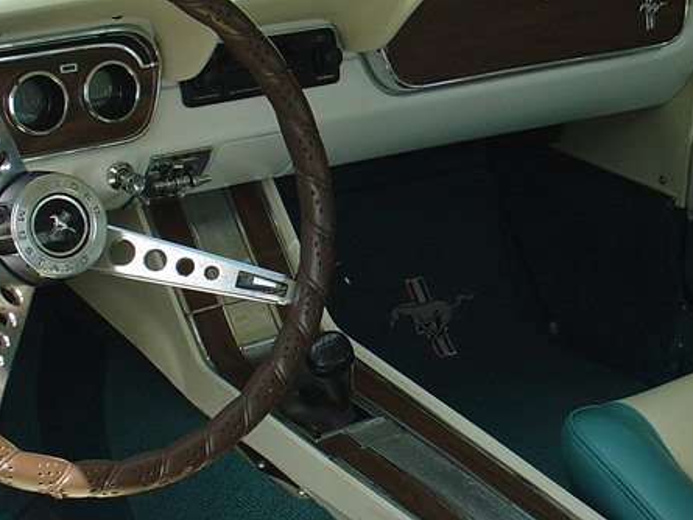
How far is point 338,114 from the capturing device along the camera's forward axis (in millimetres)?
2346

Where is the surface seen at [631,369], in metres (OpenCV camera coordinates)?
(0.58, 0.22, 2.86)

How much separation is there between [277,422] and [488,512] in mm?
366

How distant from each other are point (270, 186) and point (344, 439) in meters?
0.56

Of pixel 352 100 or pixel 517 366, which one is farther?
pixel 517 366

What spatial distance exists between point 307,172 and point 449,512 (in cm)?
51

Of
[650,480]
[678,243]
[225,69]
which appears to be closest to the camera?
[650,480]

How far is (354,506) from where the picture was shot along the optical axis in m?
1.97

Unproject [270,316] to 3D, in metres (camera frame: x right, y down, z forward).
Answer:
(-0.13, 0.09, 2.32)

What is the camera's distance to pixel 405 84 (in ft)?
7.81

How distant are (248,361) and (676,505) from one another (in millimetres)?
766

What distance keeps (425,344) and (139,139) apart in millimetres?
999

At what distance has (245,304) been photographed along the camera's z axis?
2.31 meters

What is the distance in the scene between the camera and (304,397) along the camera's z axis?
2.16 metres

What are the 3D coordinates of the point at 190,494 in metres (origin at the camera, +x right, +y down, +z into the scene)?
(-0.27, 0.40, 2.40)

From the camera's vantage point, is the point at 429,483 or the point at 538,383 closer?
the point at 429,483

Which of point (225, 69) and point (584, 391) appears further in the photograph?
point (584, 391)

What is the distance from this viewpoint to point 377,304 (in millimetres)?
2907

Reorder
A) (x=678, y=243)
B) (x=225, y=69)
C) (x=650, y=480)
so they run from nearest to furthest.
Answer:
(x=650, y=480) < (x=225, y=69) < (x=678, y=243)

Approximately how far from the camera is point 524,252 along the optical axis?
10.0 ft

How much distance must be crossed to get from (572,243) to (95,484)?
1.60 metres

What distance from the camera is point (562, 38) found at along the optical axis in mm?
2495

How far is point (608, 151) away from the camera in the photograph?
9.39 feet
